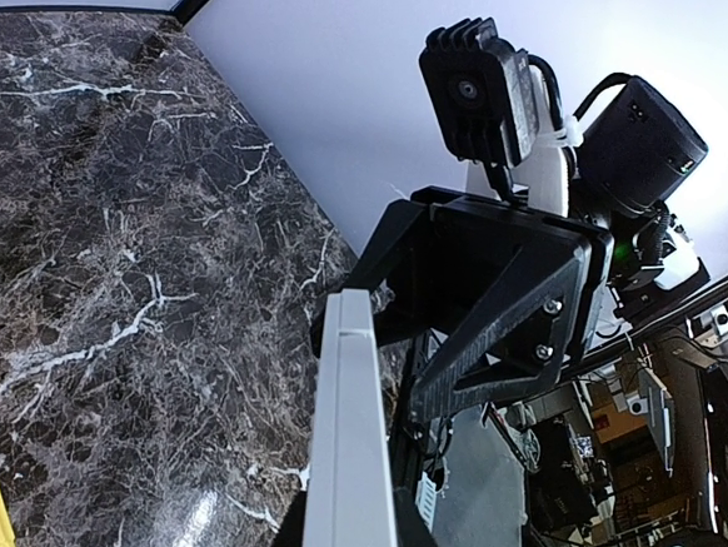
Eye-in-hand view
The surface at (543, 486) and the surface at (166, 172) sit about 379.1 cm from each other.
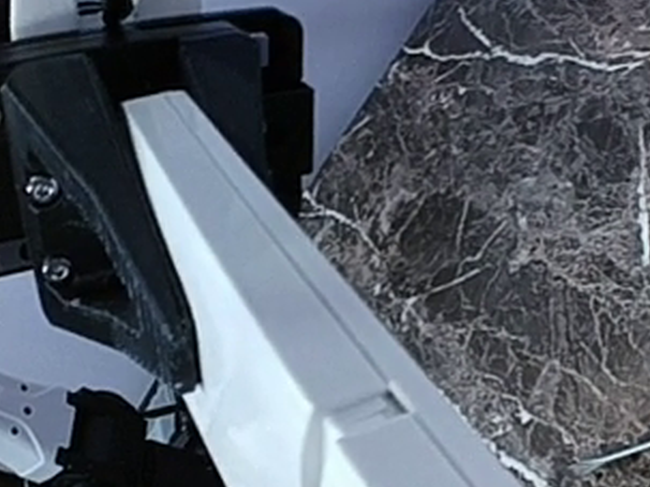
The surface at (509, 464) and the surface at (241, 350) sit about 30.8 cm from each other.
